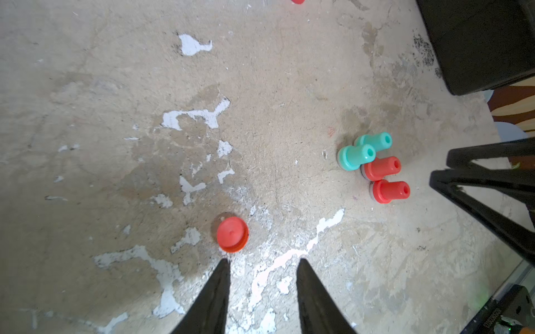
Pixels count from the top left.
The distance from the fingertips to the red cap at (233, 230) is 7 centimetres.
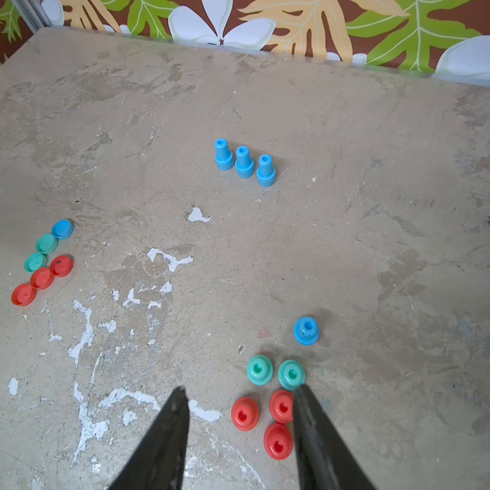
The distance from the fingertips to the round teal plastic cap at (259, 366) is 17 centimetres.
